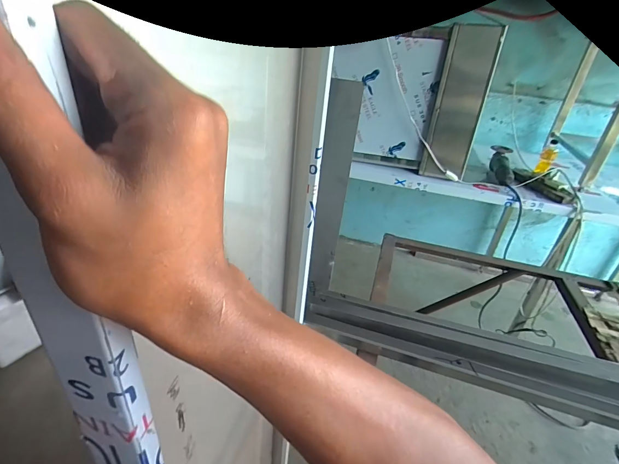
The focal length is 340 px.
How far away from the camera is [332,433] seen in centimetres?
17.7

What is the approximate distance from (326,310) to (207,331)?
1.974ft

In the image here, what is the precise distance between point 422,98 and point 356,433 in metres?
1.338

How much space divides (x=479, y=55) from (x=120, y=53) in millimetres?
1358

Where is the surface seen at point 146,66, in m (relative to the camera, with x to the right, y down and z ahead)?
(-0.052, -0.053, 0.109)

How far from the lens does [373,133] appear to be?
141.4 centimetres

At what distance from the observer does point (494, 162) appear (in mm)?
1529

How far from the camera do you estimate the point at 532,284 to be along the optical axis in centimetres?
146.4

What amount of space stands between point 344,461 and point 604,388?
70.7 centimetres

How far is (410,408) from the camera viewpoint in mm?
203

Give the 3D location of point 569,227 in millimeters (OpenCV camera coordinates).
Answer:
(997, -16, 1306)

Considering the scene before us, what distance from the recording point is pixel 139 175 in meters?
0.107

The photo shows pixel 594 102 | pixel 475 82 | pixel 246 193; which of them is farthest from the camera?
pixel 594 102

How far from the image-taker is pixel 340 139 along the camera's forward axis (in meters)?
1.246

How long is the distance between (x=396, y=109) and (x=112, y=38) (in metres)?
1.370

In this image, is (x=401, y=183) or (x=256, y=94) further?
(x=401, y=183)

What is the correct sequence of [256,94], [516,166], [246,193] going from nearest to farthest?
[256,94] < [246,193] < [516,166]

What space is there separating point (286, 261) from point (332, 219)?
774 mm

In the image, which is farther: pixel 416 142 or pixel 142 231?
pixel 416 142

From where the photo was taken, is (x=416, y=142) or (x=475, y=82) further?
(x=416, y=142)

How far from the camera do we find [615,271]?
203.3 centimetres

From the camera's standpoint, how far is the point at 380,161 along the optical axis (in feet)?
4.812

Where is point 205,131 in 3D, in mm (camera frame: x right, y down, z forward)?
(-36, -35, 117)
